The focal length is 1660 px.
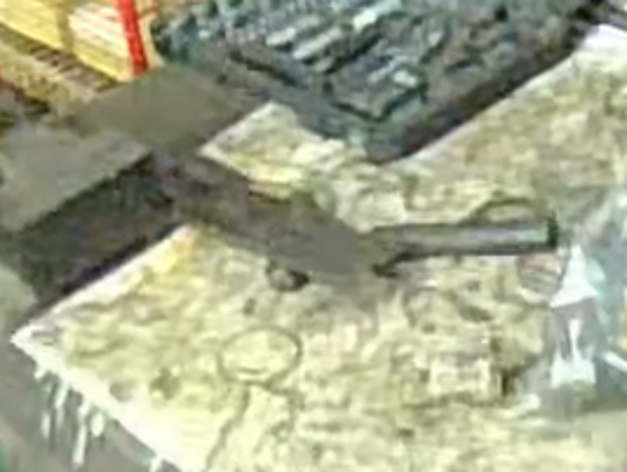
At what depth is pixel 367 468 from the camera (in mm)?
1246

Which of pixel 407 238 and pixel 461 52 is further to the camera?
pixel 461 52

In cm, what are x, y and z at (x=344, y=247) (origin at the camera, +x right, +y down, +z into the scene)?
(2.7, 1.0, 144.8)

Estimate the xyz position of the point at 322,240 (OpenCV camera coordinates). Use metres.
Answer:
(0.008, 0.004, 1.461)

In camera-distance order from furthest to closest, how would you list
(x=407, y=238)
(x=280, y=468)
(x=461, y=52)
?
(x=461, y=52) > (x=407, y=238) > (x=280, y=468)

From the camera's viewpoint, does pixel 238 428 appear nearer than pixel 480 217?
Yes

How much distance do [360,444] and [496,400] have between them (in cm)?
11.0

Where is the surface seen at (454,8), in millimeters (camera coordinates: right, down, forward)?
(145, -235, 1701)

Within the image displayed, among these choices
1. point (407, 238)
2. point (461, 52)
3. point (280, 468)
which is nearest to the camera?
point (280, 468)

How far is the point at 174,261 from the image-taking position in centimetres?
147.9

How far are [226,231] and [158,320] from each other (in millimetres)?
124

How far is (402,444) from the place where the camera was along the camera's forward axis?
1258 mm

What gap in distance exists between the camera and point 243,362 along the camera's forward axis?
1368 millimetres

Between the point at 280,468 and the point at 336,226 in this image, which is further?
the point at 336,226

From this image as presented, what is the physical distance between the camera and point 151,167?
157.9 cm

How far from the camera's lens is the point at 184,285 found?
1447 millimetres

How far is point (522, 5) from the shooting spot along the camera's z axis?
5.675 ft

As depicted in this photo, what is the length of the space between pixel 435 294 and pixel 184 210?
0.273m

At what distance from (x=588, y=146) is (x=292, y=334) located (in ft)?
1.143

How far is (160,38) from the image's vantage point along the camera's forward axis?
5.804ft

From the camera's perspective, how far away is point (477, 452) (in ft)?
4.068

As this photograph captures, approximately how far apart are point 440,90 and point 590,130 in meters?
0.151

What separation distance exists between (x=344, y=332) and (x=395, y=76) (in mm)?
340
